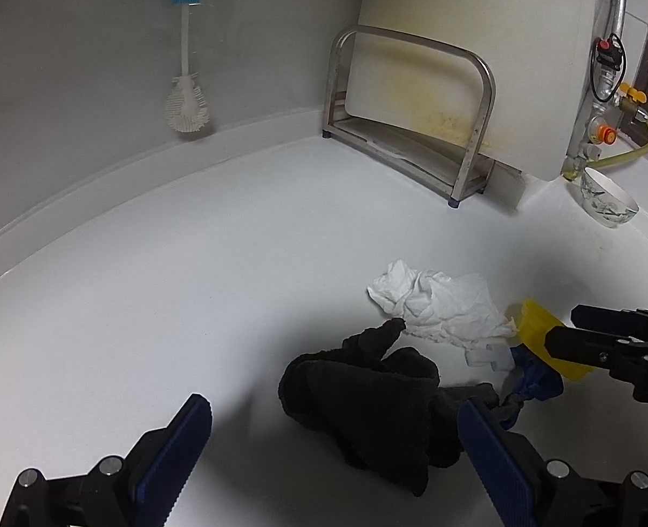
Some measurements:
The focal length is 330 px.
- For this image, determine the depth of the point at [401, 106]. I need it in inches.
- I'd estimate 14 in.
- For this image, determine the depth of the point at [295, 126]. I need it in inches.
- I'd estimate 16 in.
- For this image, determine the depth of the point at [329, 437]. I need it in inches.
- I'd estimate 6 in.
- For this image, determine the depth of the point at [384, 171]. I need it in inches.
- I'd estimate 15 in.
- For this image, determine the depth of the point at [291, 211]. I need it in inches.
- I'd estimate 12 in.
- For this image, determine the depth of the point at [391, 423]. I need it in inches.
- I'd estimate 5 in.
